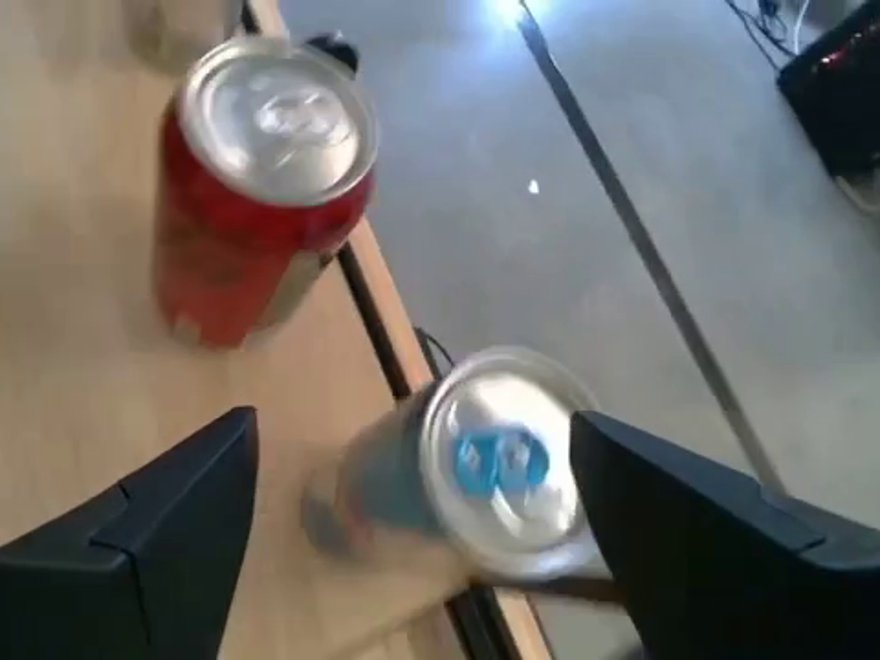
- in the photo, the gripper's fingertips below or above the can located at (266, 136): Below.
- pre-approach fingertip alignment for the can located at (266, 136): Left 4 cm; up 5 cm.
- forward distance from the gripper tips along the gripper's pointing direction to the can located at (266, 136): 7 cm.
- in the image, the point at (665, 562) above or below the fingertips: Below.
